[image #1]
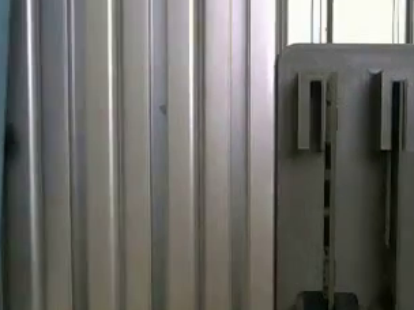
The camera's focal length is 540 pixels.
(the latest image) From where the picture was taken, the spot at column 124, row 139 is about 0.273 m away.
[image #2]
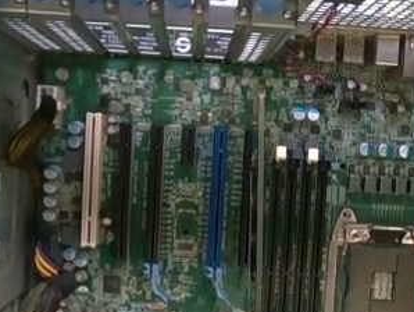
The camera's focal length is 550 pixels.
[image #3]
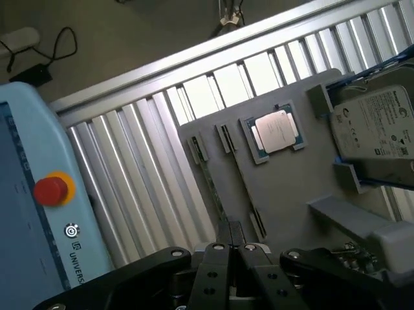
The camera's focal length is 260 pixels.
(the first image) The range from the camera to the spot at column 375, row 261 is 0.249 m.
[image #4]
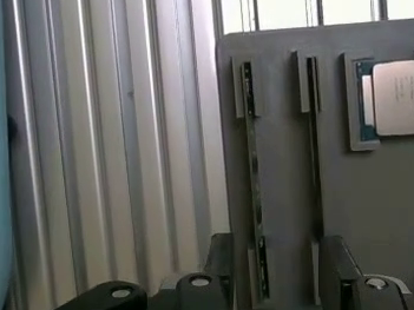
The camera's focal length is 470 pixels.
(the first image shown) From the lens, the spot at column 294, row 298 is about 0.258 m away.
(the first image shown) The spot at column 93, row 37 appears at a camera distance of 0.273 m.
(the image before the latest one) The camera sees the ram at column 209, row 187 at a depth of 0.289 m.
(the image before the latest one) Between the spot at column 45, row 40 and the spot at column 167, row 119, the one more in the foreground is the spot at column 167, row 119.
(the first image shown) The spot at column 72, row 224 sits 0.279 m from the camera.
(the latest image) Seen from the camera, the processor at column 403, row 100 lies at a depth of 0.256 m.
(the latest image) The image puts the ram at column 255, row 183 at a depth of 0.274 m.
